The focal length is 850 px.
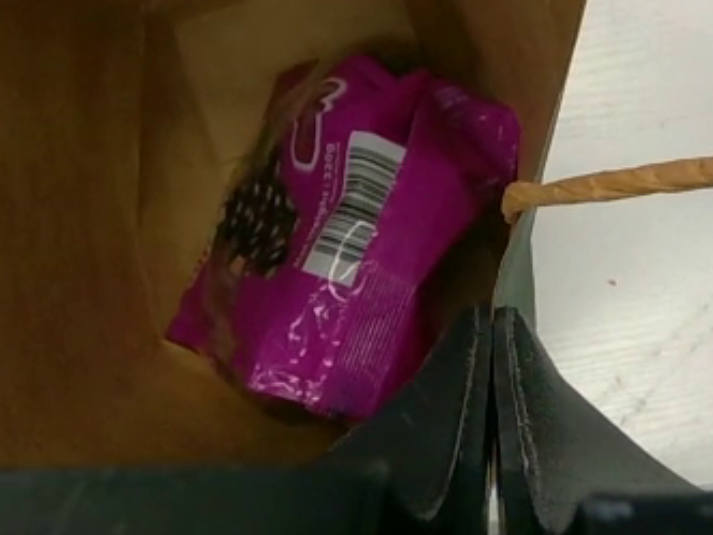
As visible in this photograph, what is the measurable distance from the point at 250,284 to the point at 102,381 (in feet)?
0.19

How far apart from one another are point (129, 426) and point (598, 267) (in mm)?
221

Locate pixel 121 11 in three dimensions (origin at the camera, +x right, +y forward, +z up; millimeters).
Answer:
(-88, 334, 97)

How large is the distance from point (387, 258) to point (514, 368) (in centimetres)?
14.3

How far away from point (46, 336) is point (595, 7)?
279mm

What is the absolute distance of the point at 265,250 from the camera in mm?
286

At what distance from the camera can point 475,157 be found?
0.883 ft

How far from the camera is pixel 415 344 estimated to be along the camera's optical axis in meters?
0.26

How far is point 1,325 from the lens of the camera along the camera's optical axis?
0.26 meters

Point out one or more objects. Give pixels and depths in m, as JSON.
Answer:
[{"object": "magenta grape pack", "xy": [346, 243], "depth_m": 0.256}]

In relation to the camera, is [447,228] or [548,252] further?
[548,252]

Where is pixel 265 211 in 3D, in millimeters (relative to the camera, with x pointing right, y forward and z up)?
(-30, 295, 19)

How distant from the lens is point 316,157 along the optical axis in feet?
0.89

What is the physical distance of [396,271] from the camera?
253 millimetres

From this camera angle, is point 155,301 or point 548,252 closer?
point 155,301

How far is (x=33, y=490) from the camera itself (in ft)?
0.12

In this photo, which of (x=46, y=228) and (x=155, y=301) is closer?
(x=46, y=228)

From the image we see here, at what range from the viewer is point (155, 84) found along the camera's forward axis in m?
0.36
